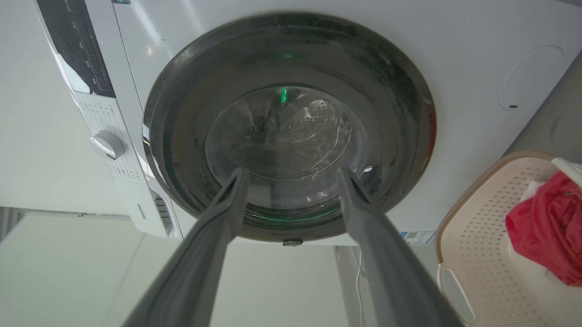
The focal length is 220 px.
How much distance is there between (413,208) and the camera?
56.0 cm

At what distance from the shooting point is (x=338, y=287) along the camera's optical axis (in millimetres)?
1250

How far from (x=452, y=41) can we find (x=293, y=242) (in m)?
0.503

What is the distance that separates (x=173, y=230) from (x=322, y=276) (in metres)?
0.977

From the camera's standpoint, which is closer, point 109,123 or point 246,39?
point 246,39

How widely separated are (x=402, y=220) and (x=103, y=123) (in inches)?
27.47

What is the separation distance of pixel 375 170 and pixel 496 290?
1.127ft

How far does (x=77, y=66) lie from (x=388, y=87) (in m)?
0.475

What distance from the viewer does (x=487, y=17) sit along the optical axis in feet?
1.000

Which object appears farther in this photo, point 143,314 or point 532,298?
point 532,298

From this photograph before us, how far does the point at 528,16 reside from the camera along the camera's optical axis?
306 mm

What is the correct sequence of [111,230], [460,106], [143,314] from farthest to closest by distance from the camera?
[111,230], [460,106], [143,314]

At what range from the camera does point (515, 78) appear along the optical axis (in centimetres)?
36.4

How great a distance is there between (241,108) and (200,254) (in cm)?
32.6

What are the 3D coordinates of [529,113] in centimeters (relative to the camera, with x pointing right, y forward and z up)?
(45.9, 41.1, 9.0)

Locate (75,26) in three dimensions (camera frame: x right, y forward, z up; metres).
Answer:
(-0.302, 0.304, 0.190)

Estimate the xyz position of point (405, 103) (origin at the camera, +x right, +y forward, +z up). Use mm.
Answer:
(173, 333, 85)

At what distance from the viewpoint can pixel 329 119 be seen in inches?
16.97

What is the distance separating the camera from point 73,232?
1.065 meters

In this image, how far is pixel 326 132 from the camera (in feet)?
1.491

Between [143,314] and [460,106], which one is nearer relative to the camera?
[143,314]

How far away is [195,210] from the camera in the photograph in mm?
475

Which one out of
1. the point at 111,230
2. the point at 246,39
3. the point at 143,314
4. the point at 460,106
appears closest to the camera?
the point at 143,314
